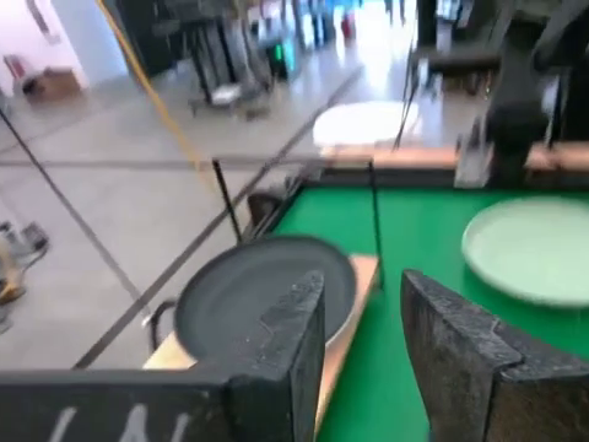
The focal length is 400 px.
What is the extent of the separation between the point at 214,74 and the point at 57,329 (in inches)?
129.91

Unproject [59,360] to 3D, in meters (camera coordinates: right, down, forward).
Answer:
(-1.029, 0.613, 1.818)

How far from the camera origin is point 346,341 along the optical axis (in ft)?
1.270

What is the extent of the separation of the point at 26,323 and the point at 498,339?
252.5 cm

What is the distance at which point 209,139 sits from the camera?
12.507 feet

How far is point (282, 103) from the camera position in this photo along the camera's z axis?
426.4cm

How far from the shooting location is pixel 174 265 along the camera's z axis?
2222 millimetres

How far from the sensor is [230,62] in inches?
175.86

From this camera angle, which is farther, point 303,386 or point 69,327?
point 69,327

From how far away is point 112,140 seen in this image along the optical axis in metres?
4.340

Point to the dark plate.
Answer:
(265,308)

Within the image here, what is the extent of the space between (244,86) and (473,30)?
3863mm

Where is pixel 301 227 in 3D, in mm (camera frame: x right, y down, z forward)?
(12, 11, 657)

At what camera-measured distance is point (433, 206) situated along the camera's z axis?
24.70 inches

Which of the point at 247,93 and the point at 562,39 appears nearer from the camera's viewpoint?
the point at 562,39

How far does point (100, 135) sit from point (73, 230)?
6.812 ft

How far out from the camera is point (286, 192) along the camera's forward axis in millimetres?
725

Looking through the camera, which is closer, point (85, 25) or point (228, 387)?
point (228, 387)
